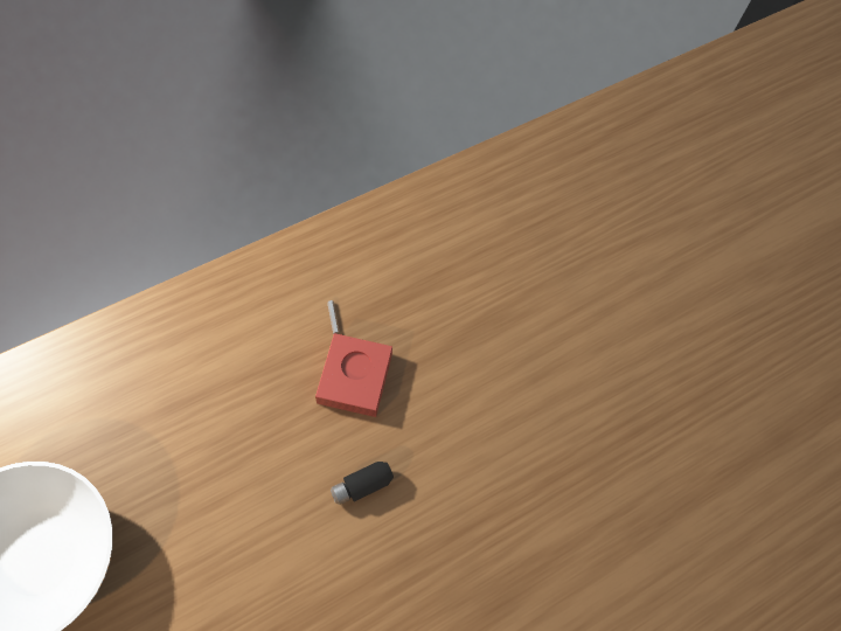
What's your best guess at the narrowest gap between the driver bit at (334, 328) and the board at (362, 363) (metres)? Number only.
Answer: 0.006
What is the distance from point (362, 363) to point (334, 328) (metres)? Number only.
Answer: 0.048
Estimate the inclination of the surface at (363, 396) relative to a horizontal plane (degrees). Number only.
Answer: 0
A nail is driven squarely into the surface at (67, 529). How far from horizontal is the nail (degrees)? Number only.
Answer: 86
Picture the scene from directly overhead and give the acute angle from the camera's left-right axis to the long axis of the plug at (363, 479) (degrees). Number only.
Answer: 27
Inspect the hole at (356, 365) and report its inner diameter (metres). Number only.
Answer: 0.027
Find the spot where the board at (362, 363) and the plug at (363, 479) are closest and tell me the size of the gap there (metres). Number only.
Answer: 0.043
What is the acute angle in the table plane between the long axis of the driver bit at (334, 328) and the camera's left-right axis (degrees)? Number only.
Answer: 78
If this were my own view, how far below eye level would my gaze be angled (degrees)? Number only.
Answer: 65
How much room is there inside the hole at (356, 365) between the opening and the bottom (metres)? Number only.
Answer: 0.003
